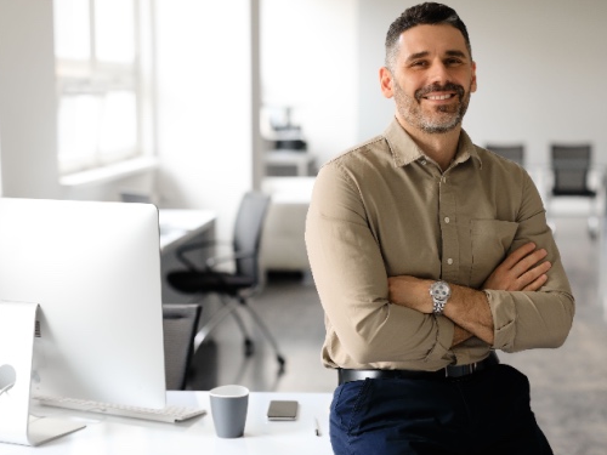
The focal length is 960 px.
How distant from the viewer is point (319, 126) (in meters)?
13.5

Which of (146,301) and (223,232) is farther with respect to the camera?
(223,232)

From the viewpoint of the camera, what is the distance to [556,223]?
12.4m

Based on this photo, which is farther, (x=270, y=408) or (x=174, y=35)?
(x=174, y=35)

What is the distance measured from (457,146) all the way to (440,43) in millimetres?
266

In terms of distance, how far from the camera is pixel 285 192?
8869 millimetres

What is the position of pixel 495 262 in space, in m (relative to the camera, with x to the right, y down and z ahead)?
(0.48, 0.09, 2.36)

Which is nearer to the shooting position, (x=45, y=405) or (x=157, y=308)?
(x=157, y=308)

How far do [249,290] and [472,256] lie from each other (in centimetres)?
376

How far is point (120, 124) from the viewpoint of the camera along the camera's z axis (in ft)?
24.8

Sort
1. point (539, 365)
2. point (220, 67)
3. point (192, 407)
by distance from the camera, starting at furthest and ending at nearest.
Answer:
point (220, 67) > point (539, 365) > point (192, 407)

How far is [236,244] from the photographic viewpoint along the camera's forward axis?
6.16m

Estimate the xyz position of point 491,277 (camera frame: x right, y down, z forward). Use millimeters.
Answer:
(464, 123, 2362)

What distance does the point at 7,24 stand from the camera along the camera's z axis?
4552 mm

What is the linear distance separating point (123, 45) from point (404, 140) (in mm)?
5577

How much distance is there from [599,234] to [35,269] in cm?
1018

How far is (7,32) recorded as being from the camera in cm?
456

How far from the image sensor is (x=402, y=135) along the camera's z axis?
2.33 metres

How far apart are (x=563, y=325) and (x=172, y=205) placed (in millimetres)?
6080

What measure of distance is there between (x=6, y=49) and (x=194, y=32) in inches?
136

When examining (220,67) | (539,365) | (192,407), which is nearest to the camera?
(192,407)

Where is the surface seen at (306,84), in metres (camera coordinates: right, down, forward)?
(0.04, -2.01, 13.44)

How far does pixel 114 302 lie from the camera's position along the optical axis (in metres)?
2.18
